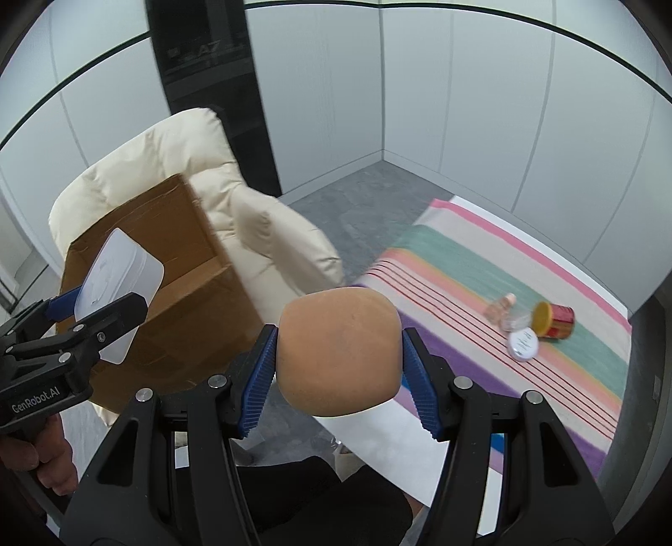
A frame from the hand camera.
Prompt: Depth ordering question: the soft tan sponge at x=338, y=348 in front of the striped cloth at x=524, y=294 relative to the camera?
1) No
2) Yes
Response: 2

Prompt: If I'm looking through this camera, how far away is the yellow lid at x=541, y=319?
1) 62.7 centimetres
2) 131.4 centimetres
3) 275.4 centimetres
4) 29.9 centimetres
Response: 4

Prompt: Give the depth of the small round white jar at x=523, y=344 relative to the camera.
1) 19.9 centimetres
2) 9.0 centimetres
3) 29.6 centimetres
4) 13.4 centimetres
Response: 3

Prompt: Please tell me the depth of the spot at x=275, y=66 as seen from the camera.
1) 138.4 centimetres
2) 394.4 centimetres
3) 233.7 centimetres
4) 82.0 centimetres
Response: 4

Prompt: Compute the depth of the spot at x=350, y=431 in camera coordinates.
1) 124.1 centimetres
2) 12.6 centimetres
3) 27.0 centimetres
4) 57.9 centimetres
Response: 3

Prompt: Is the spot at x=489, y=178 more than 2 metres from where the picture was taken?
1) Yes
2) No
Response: 2

